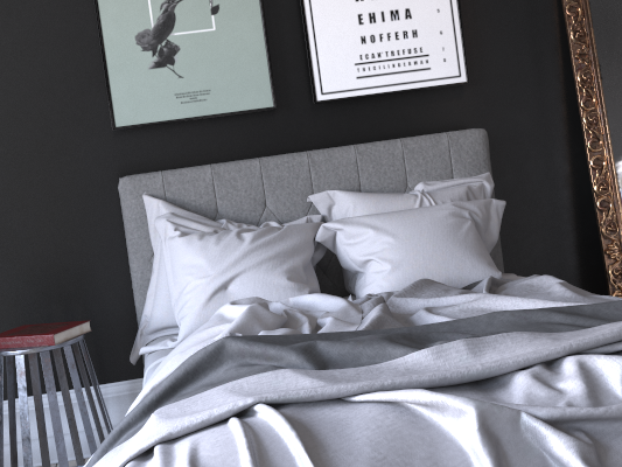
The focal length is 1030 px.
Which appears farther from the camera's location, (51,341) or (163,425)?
(51,341)

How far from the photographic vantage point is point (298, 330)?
11.2 ft

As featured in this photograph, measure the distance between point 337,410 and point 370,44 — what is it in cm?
274

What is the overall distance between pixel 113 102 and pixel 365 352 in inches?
94.1

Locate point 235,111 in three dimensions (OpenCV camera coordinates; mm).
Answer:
(-363, -583, 4921)

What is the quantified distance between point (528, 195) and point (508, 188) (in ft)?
0.36

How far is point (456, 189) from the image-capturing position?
16.1 feet

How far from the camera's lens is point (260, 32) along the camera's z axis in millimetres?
4917

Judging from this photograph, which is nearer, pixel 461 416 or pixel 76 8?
pixel 461 416

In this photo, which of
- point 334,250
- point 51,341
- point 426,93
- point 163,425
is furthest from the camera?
point 426,93

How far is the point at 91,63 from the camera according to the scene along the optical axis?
4.84 metres

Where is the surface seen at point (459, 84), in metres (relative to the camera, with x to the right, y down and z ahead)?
(0.73, -0.73, 5.09)

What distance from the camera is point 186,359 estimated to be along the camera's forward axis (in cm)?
330

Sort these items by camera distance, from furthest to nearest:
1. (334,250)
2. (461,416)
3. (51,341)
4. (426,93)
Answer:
(426,93) > (334,250) > (51,341) > (461,416)

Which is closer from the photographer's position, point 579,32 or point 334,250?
point 334,250

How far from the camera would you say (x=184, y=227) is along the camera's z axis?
4.57m

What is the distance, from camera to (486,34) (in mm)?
5153

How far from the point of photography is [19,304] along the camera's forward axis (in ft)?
15.9

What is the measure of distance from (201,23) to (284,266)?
1.32 metres

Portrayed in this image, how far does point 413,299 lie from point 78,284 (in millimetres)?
1839

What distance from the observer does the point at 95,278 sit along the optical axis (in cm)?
491

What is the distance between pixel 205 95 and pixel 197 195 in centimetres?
49

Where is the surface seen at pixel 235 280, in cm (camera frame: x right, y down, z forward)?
(-31, 19, 427)
